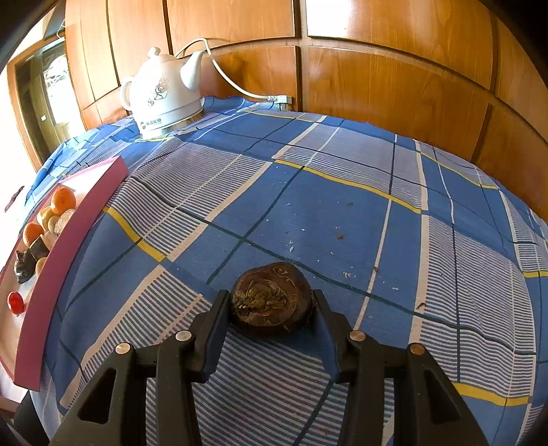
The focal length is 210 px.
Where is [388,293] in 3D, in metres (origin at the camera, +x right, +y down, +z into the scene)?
(0.077, 0.035, 0.118)

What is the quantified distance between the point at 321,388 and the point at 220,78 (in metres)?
0.580

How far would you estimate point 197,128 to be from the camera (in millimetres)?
306

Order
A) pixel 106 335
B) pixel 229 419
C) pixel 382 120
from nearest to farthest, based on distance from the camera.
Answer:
pixel 229 419, pixel 106 335, pixel 382 120

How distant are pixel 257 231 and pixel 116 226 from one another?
0.417ft

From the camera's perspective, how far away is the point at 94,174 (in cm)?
22.8

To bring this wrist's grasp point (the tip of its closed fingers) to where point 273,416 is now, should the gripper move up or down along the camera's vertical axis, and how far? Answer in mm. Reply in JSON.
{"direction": "down", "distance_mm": 50}

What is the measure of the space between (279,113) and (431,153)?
28.2 cm

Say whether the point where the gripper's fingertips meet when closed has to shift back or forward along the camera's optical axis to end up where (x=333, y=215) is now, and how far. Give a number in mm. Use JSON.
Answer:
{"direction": "forward", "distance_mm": 38}

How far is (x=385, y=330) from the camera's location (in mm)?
102

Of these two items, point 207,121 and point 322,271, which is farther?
point 207,121

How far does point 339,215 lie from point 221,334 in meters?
0.128

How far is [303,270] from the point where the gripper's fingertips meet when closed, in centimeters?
2.7

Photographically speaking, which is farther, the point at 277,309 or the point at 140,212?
the point at 140,212

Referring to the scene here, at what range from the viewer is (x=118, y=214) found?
0.158 metres

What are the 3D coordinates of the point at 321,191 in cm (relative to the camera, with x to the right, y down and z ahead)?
(4.7, -4.4, 18.6)

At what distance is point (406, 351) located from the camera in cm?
6.1

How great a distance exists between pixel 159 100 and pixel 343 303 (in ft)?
1.358

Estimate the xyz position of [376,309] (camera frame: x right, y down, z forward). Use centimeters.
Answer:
(6.5, 4.3, 11.2)

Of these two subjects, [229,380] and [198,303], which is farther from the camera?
[198,303]

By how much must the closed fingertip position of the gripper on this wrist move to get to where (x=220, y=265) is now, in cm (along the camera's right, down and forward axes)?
(-3.4, -1.9, 1.0)

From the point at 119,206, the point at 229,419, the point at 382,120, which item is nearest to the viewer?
the point at 229,419

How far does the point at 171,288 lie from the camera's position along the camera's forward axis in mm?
126

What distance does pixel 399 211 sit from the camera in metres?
0.166

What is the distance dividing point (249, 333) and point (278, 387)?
0.107 feet

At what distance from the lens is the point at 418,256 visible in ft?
0.441

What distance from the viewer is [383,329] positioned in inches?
4.07
